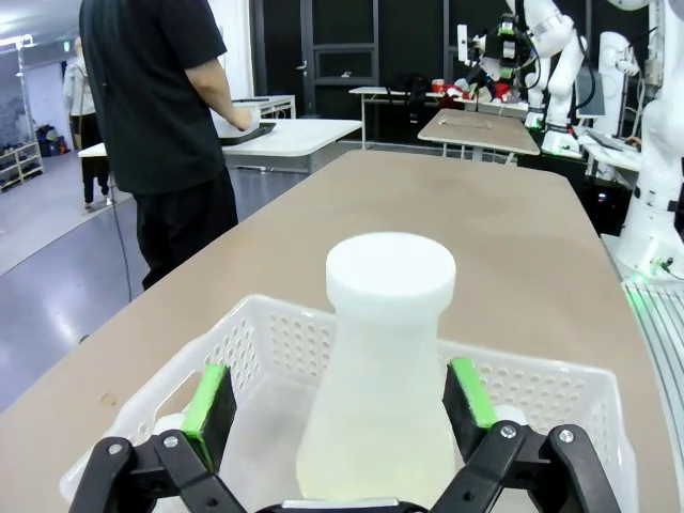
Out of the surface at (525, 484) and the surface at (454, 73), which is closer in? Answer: the surface at (525, 484)
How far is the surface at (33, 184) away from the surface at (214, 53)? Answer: ~5.442 m
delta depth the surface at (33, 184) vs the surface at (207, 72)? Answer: ~3.427 m
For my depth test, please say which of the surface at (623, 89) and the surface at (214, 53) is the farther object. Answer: the surface at (623, 89)
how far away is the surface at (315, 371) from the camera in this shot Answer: ~0.305 m
